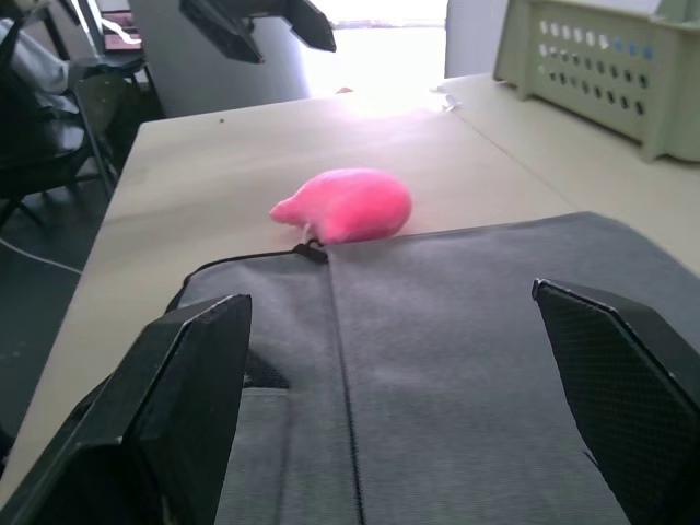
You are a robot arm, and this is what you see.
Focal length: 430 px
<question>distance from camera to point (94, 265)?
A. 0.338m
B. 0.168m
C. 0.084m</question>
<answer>A.</answer>
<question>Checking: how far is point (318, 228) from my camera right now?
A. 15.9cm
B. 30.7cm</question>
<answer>B.</answer>
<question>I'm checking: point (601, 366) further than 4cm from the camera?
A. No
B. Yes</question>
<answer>B.</answer>
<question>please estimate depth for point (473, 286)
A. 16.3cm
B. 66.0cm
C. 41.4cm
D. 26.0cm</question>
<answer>D.</answer>
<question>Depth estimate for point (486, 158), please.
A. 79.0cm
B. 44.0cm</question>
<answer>B.</answer>
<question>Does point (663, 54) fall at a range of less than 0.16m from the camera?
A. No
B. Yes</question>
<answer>A.</answer>
